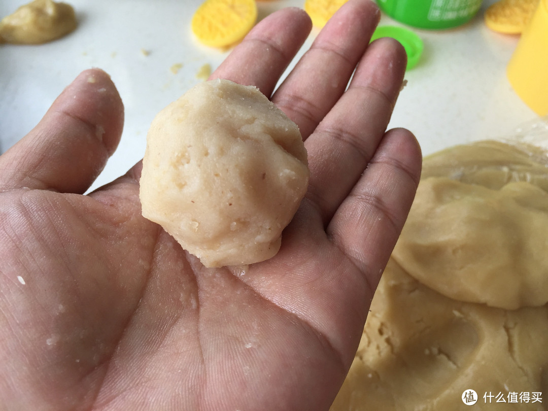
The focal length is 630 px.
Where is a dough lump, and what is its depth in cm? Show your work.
Pixel: (224, 173)
Opposite edges: (213, 81), (233, 264)
Span in pixels = √((233 - 213)² + (264 - 81)²) = 184 px
Physical span ≈ 4.9 cm
Distance = focal length × physical span / span in pixels = 630 × 4.9 / 184 = 16.8 cm
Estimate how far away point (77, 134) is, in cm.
19.3
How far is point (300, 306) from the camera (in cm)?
16.9
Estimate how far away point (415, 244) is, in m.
0.220
